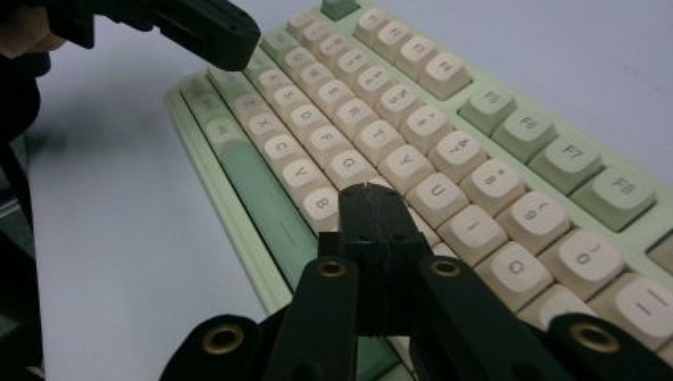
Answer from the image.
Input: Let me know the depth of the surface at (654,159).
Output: Along the camera's viewing axis, the surface at (654,159) is 15.9 cm out.
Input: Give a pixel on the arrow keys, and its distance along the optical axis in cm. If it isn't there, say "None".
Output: None
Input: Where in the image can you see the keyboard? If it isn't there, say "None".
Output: (413,111)
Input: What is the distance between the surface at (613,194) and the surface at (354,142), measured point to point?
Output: Taking depth into account, the surface at (613,194) and the surface at (354,142) are 9.7 cm apart.
